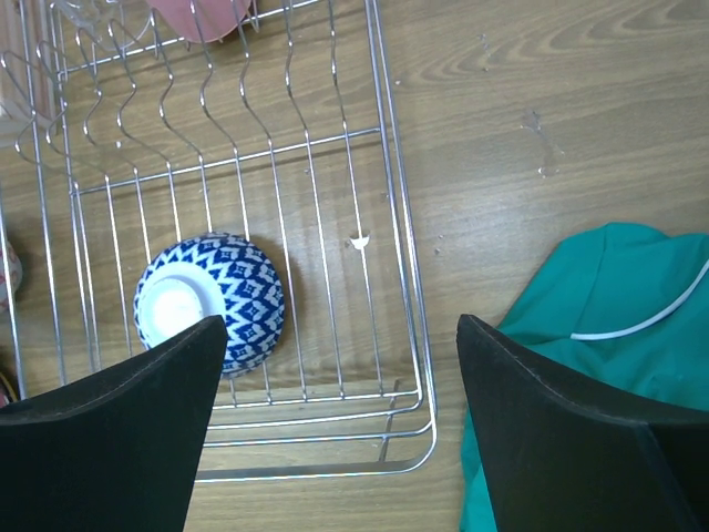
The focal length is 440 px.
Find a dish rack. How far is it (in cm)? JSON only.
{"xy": [259, 133], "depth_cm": 36.6}
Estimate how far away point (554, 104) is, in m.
0.317
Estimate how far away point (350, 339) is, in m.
0.349
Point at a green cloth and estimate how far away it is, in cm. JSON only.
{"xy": [609, 277], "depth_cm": 28.0}
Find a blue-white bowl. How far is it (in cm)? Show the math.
Pixel: (213, 274)
Endpoints: (142, 275), (282, 322)
Span in pixels = √((282 - 142)² + (322 - 275)²) = 148 px
Physical span ≈ 10.6 cm
Distance = focal length × physical span / span in pixels = 440 × 10.6 / 148 = 31.5 cm
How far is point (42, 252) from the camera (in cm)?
41.3
